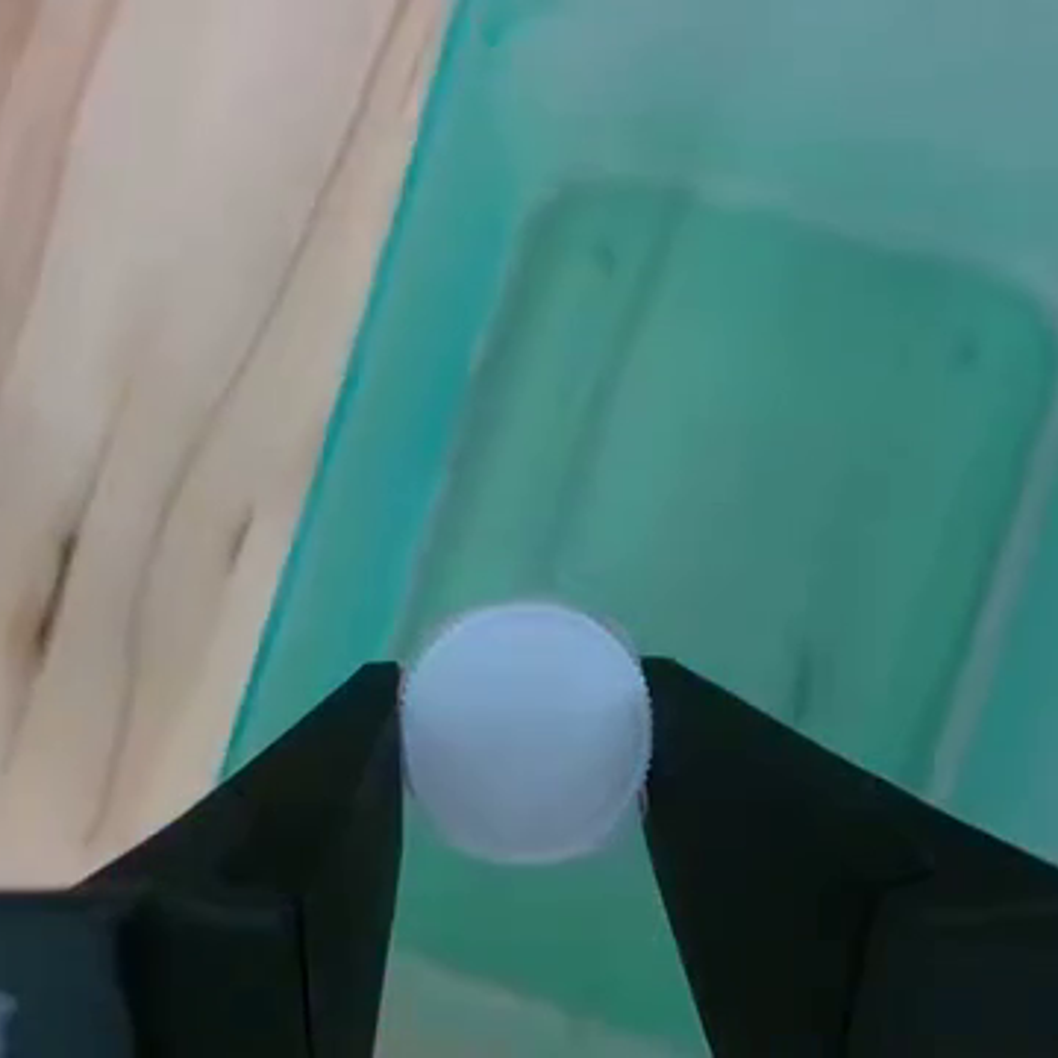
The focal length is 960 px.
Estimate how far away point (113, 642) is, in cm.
20.7
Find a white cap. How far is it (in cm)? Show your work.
Position in the image: (524, 703)
Opposite edges: (526, 603), (526, 862)
Apparent span = 862 - 603 = 259 px
Actual span ≈ 2.6 cm
Depth = focal length × actual span / apparent span = 960 × 2.6 / 259 = 9.6 cm
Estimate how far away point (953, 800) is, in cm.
18.1
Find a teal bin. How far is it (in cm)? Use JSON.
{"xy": [850, 383], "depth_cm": 18.6}
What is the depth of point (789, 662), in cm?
18.6
